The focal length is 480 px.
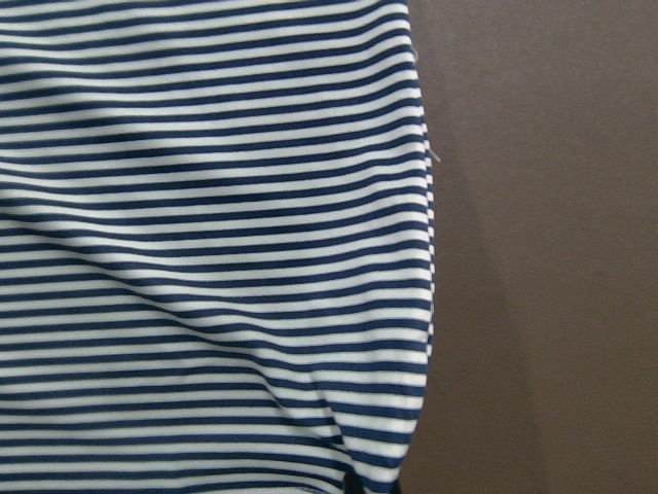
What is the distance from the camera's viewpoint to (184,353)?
166 mm

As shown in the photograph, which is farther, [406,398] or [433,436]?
[433,436]

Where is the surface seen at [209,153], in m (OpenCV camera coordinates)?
(-0.044, -0.033, 0.172)

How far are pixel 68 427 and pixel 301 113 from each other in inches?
5.43

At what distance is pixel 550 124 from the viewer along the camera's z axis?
0.573 feet

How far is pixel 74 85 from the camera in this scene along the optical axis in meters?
0.176

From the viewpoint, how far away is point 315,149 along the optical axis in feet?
0.561

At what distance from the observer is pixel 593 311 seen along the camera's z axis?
6.83 inches

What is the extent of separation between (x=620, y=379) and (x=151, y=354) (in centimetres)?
16.9

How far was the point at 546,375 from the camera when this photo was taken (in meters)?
0.174

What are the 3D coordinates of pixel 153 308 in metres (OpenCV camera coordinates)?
(-0.062, 0.022, 0.167)

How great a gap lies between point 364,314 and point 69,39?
0.151 meters

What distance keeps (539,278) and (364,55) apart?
10.4 centimetres

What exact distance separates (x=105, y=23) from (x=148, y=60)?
2.1 cm

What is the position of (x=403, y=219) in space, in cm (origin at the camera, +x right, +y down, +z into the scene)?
(2.5, -0.9, 16.2)

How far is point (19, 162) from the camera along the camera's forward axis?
17.7 cm

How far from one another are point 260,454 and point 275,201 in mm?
87

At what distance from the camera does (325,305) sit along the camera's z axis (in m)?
0.163

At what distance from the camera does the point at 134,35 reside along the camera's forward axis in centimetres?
17.9

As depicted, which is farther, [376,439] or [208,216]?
[208,216]
